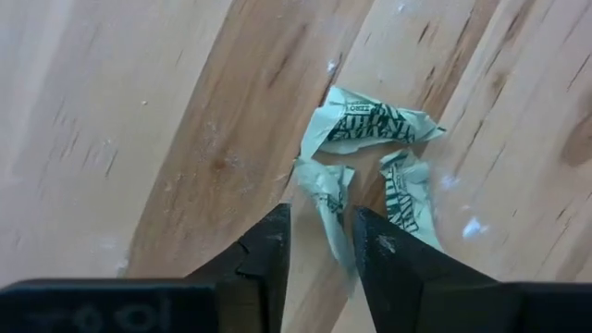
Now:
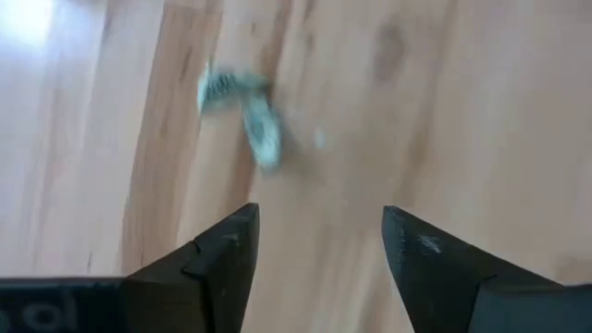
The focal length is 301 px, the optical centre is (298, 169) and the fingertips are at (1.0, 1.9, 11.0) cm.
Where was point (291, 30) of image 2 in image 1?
[477, 57]
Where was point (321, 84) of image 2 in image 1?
[498, 150]
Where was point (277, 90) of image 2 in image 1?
[438, 143]
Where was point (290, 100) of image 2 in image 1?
[451, 161]
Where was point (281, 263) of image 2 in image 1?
out of view
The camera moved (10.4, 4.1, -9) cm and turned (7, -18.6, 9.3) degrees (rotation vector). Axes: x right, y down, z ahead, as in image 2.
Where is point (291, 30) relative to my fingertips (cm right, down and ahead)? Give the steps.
Same point in image 1: (477, 57)
Lens distortion: small
Corrected for the turn = (477, 57) rotated by (-7, 18.6, -9.3) degrees = (606, 29)
Parallax in x = 606 - 291 = 315 px
Pixels from centre = 606 - 298 = 308 px
Depth = (focal length × move right - pixels from centre × move ahead) / parallax = (301 × 10.4 - 308 × (-9)) / 315 = (3130.4 - (-2772)) / 315 = 5902.4 / 315 = 18.7 cm
Right of the camera = (x - centre x) × depth / focal length = (291 - 298) × 18.7 / 301 = -0.4 cm
Down from the camera = (y - centre y) × depth / focal length = (30 - 169) × 18.7 / 301 = -8.6 cm
Offset = (right, down, depth) - fingertips = (-0.4, -8.6, 18.7) - (1.0, 1.9, 11.0) = (-1.4, -10.5, 7.7) cm
If I closed now, would that point be between the fingertips? no
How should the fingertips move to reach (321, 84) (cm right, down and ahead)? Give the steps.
Same point in image 1: (498, 150)
Lens distortion: small
Corrected for the turn = (498, 150) rotated by (-7, 18.6, -9.3) degrees = (677, 134)
Parallax in x = 677 - 321 = 356 px
Pixels from centre = 677 - 298 = 379 px
Depth = (focal length × move right - pixels from centre × move ahead) / parallax = (301 × 10.4 - 379 × (-9)) / 356 = (3130.4 - (-3411)) / 356 = 6541.4 / 356 = 18.4 cm
Right of the camera = (x - centre x) × depth / focal length = (321 - 298) × 18.4 / 301 = 1.4 cm
Down from the camera = (y - centre y) × depth / focal length = (84 - 169) × 18.4 / 301 = -5.2 cm
Offset = (right, down, depth) - fingertips = (1.4, -5.2, 18.4) - (1.0, 1.9, 11.0) = (0.4, -7.1, 7.4) cm
If I closed now, would that point be between the fingertips? no
